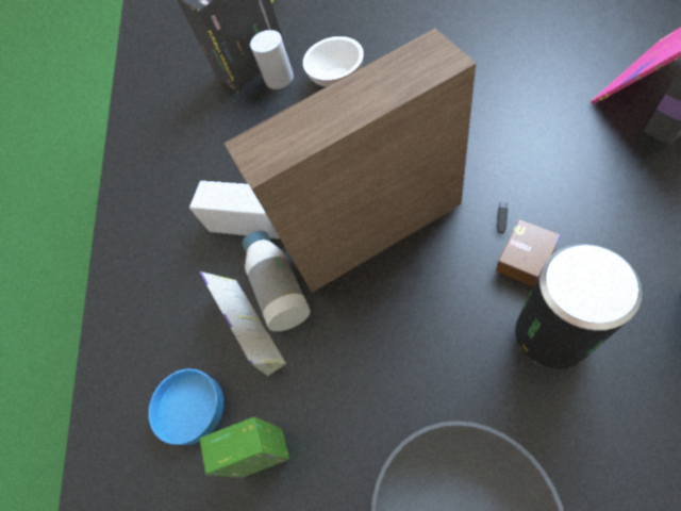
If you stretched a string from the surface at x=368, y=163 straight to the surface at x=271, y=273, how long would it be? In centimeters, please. 15.9 centimeters
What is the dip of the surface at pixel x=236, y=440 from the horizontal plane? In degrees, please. 0 deg
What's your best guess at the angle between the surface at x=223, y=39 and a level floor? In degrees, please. 90 deg
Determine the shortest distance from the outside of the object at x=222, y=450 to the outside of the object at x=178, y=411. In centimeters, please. 2.8 centimeters
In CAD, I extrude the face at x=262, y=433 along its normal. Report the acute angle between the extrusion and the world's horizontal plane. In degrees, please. 1 deg
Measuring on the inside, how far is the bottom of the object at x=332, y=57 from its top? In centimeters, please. 3.1 centimeters
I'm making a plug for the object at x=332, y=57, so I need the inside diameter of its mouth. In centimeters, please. 7.2 centimeters
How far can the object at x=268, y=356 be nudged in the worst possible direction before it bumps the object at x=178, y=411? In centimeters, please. 4.6 centimeters
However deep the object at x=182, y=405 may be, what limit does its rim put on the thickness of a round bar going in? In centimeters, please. 6.7 centimeters
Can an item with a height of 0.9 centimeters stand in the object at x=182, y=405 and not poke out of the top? yes
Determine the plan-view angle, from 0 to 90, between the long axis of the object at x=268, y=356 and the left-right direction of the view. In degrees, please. 57 deg
